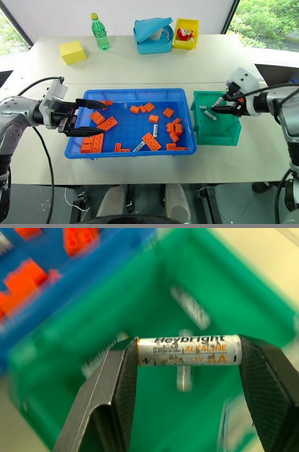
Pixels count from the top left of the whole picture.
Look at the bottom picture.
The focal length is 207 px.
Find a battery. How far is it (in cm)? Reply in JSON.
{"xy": [188, 350], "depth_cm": 9.3}
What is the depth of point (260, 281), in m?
0.132
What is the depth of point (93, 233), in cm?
21.5
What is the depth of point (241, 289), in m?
0.141
